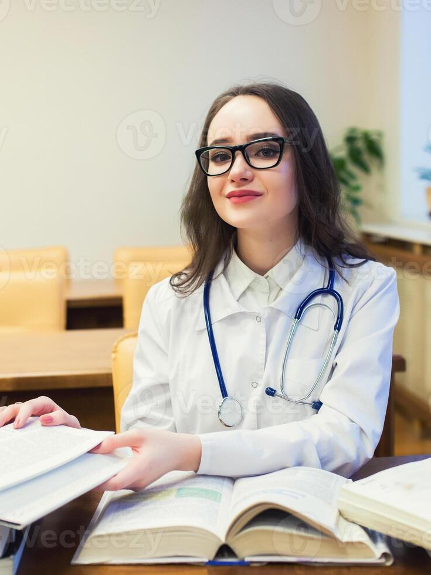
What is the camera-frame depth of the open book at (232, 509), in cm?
81.0
